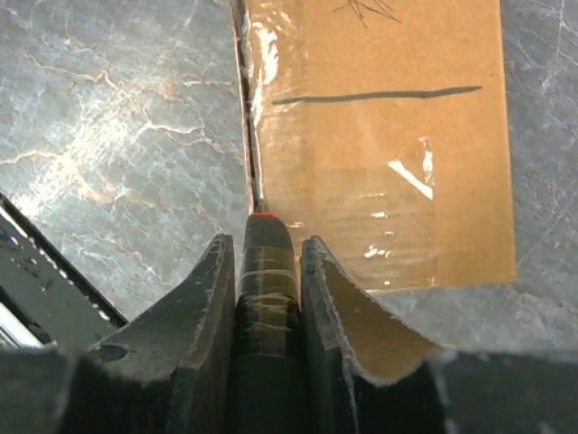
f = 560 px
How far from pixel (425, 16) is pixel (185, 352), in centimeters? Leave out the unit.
20
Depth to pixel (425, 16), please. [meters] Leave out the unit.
0.24
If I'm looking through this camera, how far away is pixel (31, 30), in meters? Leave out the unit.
0.38
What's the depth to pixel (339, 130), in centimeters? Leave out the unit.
24
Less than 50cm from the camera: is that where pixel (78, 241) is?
yes
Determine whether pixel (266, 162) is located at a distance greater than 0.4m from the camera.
no
